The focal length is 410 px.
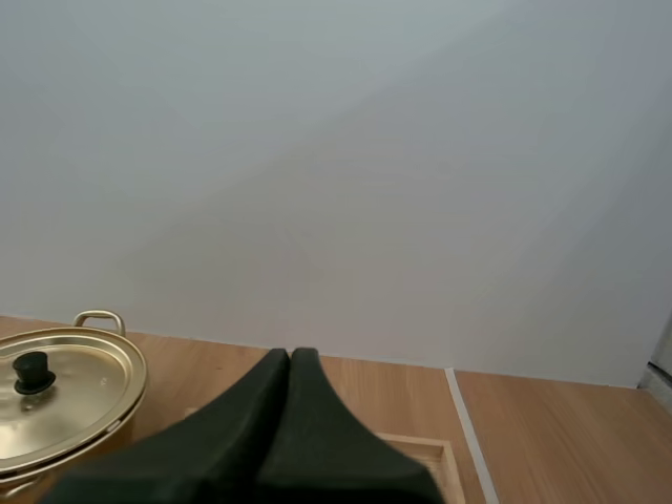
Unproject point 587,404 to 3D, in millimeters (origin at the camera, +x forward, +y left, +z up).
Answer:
(505, -312, -186)

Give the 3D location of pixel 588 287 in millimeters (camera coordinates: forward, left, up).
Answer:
(496, -307, -38)

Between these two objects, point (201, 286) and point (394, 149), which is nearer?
point (394, 149)

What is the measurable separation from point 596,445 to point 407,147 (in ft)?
1.27

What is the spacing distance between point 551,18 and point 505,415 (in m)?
0.43

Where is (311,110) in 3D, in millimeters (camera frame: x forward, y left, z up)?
(436, 29, 156)

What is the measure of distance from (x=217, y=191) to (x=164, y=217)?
78 millimetres

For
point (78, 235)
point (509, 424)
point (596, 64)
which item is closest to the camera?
point (596, 64)

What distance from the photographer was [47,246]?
516 millimetres

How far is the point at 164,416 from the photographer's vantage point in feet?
1.39

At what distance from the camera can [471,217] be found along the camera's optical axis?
1.546 feet

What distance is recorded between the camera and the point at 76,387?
1.126ft

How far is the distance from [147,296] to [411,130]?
393mm

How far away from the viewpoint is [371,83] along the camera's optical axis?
1.386 feet

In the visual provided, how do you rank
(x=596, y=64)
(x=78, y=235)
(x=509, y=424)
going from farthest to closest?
1. (x=78, y=235)
2. (x=509, y=424)
3. (x=596, y=64)

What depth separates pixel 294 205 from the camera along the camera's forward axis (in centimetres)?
47.6

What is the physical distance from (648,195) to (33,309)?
788mm

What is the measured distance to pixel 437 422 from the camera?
45.3 centimetres

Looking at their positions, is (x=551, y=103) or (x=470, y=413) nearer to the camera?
(x=551, y=103)

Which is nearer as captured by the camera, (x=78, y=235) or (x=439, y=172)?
(x=439, y=172)

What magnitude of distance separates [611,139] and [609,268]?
6.06 inches

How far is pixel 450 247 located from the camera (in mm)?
486

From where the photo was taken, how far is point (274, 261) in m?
0.51
